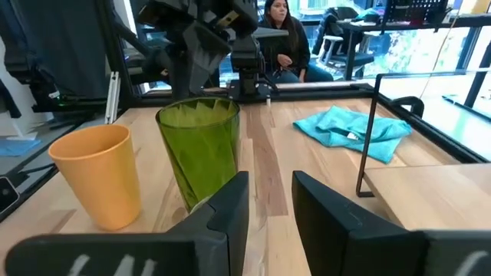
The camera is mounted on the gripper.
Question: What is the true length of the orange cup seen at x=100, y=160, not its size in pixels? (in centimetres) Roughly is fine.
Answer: 14 centimetres end to end.

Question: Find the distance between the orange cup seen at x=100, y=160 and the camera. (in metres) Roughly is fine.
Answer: 0.27 metres.

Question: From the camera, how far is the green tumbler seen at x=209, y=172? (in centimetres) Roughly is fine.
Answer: Looks like 26 centimetres.

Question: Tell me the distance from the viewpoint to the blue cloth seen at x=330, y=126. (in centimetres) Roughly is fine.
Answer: I'd estimate 55 centimetres.

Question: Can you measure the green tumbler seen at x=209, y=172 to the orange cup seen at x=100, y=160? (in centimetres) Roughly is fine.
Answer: Estimated: 12 centimetres.

